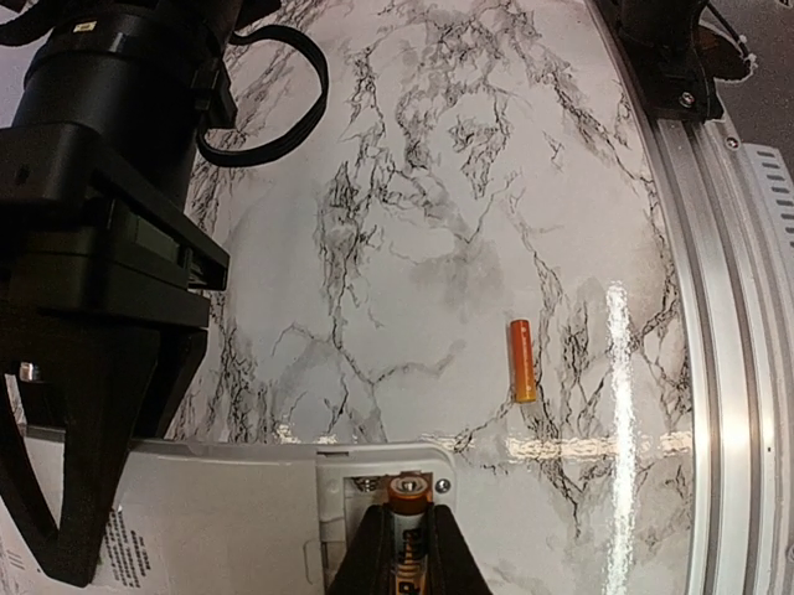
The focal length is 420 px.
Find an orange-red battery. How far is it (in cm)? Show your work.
Location: (525, 389)
Opposite edges: (520, 320), (526, 401)
Size in pixels = sqrt((526 - 520)^2 + (401 - 320)^2) = 81 px
True size ≈ 4.3 cm
Depth = focal length * true size / size in pixels = 420 * 4.3 / 81 = 22.3 cm
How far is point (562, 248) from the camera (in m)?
0.232
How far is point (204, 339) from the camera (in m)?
0.112
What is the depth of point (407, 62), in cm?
31.4
